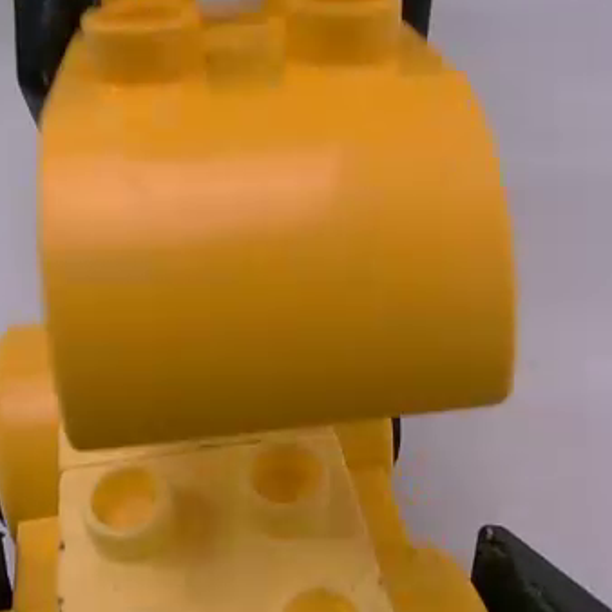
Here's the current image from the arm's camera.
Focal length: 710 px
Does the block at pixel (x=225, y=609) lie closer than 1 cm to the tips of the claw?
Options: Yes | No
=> No
